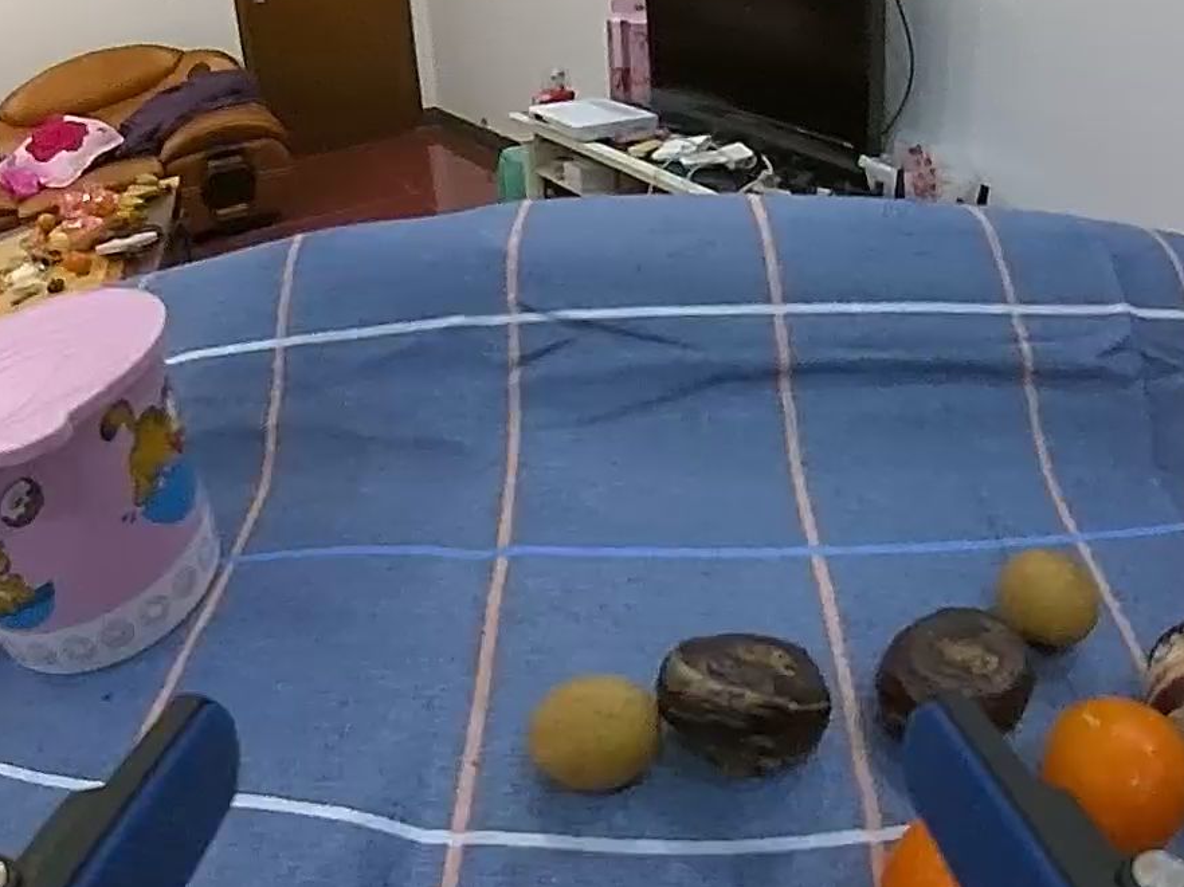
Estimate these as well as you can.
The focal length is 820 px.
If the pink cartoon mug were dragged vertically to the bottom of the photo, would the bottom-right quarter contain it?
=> no
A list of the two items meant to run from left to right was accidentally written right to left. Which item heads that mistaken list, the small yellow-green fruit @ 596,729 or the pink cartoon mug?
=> the small yellow-green fruit
